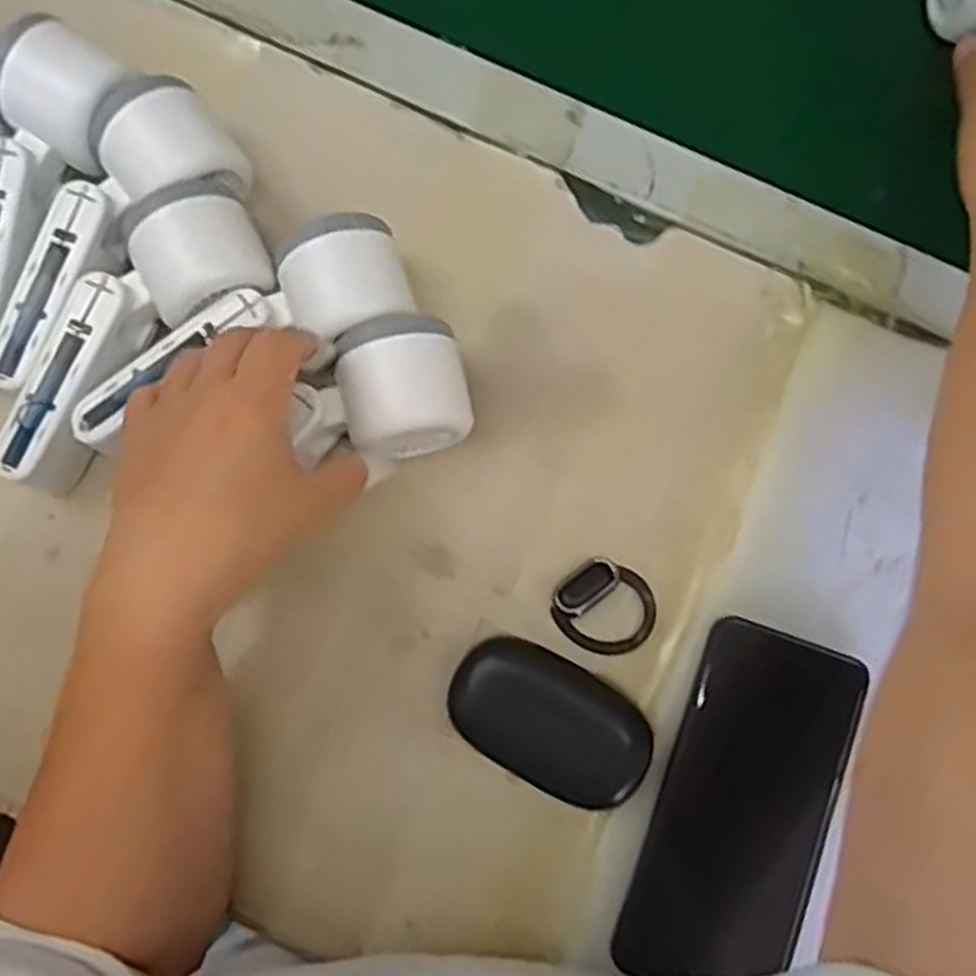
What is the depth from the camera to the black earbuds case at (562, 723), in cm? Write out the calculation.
Edges: (456, 667), (643, 780)
Physical size parallel to the image plane ≈ 10.3 cm
Size in the image = √((643 − 456)² + (780 − 667)²) = 218 px
Focal length ≈ 850 px
Distance = focal length × physical size / size in the image = 850 × 10.3 / 218 = 40.2 cm
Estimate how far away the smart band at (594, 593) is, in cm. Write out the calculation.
Edges: (549, 609), (657, 609)
Physical size parallel to the image plane ≈ 5.2 cm
Size in the image = 657 − 549 = 108 px
Distance = focal length × physical size / size in the image = 850 × 5.2 / 108 = 40.9 cm
